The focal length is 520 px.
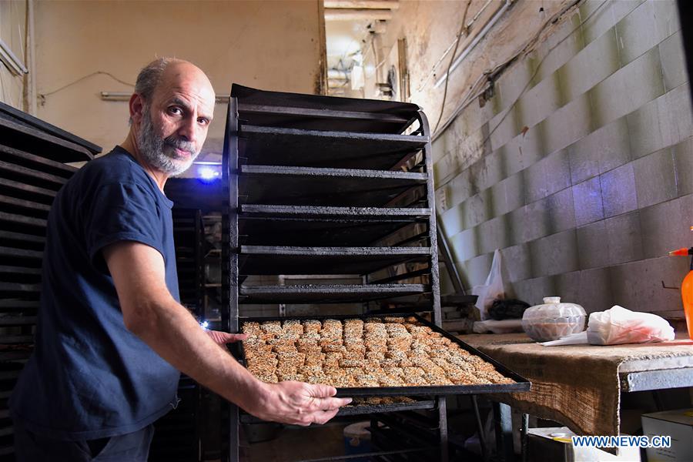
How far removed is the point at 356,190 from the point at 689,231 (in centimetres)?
169

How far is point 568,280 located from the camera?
357 cm

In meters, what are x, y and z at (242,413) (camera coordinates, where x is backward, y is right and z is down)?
(-1.67, -0.33, 0.59)

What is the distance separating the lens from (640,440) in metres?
2.04

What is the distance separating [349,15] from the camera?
735cm

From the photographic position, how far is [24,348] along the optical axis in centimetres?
243

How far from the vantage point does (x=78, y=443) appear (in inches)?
51.3

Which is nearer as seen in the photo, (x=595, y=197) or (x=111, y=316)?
(x=111, y=316)

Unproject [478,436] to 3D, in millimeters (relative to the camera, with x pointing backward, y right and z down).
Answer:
(-3213, 816, 1273)

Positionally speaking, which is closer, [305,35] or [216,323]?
[216,323]

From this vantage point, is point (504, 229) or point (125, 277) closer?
point (125, 277)

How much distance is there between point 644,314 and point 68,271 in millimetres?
1955

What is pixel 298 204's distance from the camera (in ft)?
8.47

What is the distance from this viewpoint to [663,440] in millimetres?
2049

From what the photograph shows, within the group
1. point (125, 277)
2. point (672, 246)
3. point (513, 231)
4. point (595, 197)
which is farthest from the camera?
point (513, 231)

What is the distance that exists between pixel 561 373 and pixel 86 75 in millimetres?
6061

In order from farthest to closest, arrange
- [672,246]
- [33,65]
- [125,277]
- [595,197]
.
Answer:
[33,65]
[595,197]
[672,246]
[125,277]

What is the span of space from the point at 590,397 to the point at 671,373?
0.26 meters

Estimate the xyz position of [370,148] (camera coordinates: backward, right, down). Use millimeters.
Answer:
(-2193, 102, -349)

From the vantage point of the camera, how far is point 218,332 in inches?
72.4

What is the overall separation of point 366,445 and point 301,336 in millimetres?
1741

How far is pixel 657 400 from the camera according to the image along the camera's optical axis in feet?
8.27

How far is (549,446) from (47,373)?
1.89m
